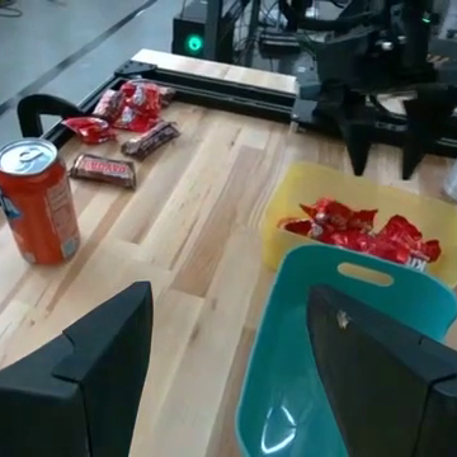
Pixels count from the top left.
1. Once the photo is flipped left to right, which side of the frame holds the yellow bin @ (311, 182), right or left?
left
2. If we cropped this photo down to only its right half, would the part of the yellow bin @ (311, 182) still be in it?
yes
